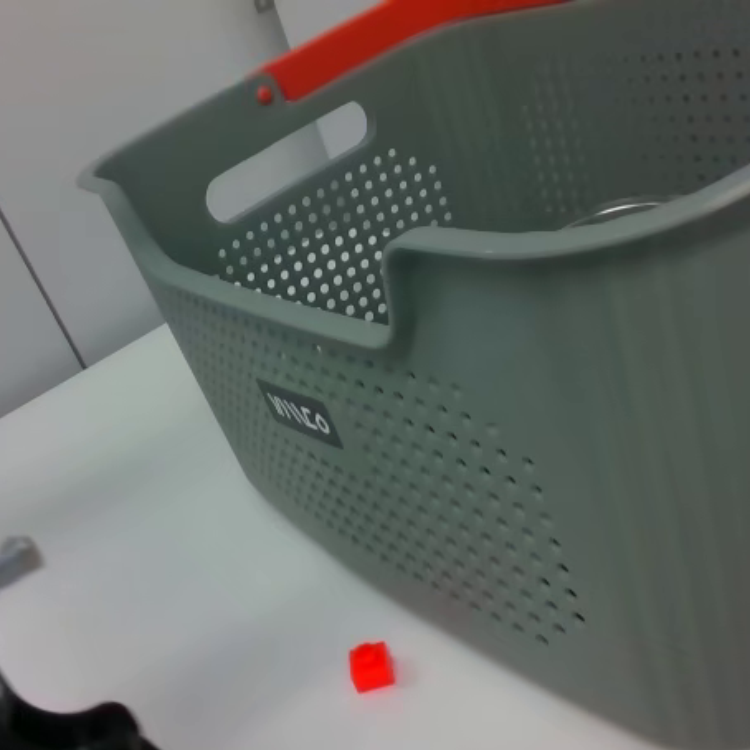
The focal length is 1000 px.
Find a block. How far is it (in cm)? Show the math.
Pixel: (370, 666)
Endpoints: (349, 669), (393, 663)
Span in the image = sqrt((393 - 349)^2 + (669 - 663)^2) = 44 px
True span: about 1.8 cm
Distance = focal length * true span / span in the image = 1000 * 1.8 / 44 = 40.9 cm
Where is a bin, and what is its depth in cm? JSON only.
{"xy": [536, 430], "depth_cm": 26.7}
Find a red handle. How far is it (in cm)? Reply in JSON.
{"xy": [403, 33], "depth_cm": 55.7}
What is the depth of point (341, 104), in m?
0.550
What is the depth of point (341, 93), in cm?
54.8
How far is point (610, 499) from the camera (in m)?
0.264
